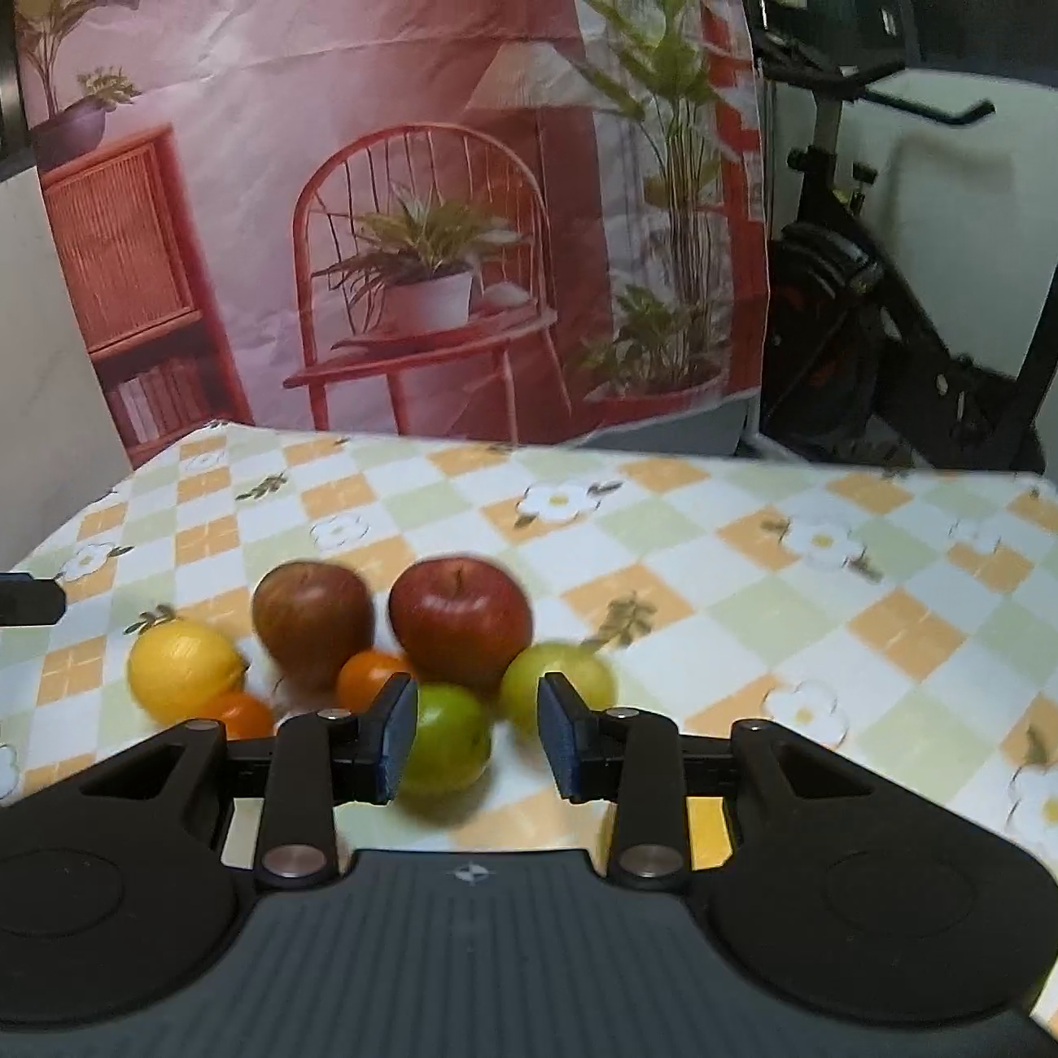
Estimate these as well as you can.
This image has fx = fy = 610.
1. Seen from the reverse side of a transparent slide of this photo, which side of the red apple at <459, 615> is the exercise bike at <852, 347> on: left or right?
left
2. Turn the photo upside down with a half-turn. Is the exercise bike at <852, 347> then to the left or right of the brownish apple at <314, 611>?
left
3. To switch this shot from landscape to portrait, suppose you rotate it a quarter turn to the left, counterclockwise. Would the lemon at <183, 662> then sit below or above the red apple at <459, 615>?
below
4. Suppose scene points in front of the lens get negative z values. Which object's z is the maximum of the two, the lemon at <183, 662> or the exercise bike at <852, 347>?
the lemon
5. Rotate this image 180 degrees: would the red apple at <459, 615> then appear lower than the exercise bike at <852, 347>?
no
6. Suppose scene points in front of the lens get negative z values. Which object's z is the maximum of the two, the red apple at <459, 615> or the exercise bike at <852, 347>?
the red apple
